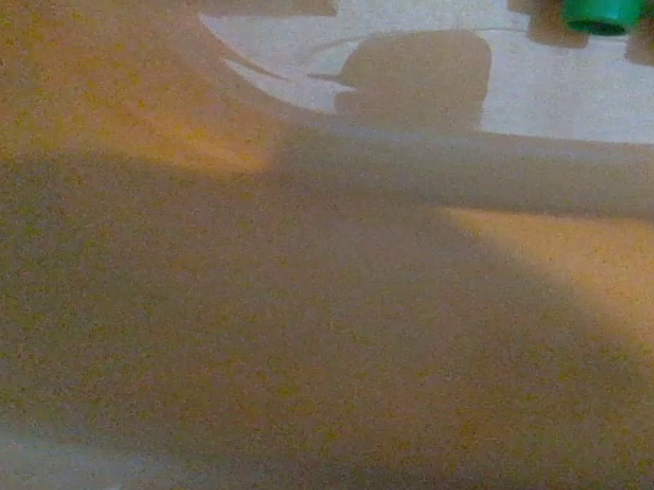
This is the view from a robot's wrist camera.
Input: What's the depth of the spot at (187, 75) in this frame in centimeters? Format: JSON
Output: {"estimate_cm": 8.1}
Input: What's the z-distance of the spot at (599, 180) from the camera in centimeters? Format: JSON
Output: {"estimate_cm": 7.8}
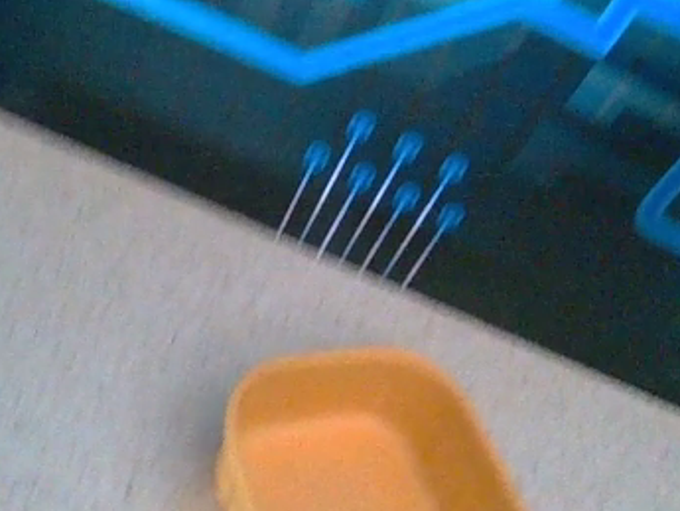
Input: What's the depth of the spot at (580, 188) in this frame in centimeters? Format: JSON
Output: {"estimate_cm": 54.9}
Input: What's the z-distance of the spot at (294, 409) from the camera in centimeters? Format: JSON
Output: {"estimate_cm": 48.4}
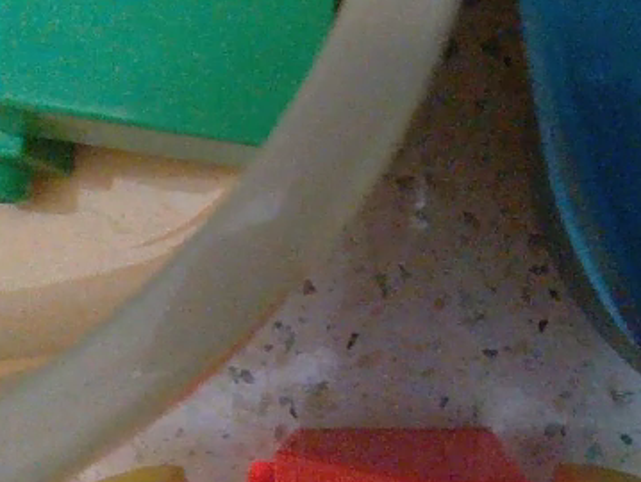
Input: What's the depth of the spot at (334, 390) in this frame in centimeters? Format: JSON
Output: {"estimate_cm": 10.1}
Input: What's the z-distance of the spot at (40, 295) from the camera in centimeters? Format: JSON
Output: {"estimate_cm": 10.3}
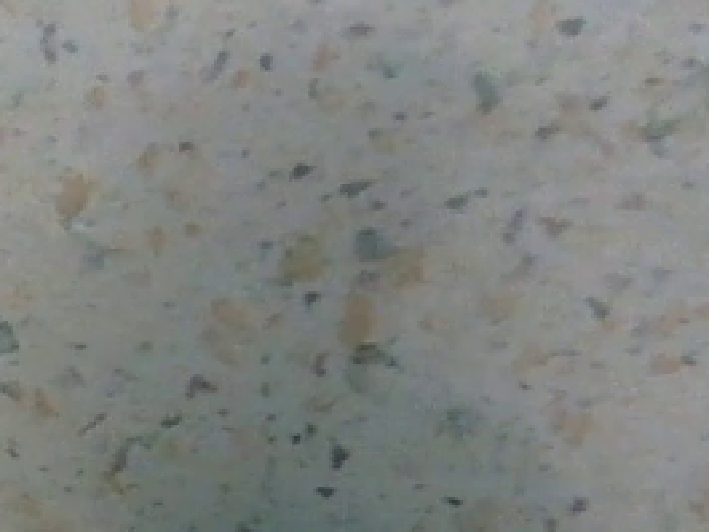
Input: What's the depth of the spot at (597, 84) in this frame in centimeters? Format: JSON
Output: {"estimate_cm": 9.1}
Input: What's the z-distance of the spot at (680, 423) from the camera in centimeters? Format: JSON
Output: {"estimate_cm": 9.5}
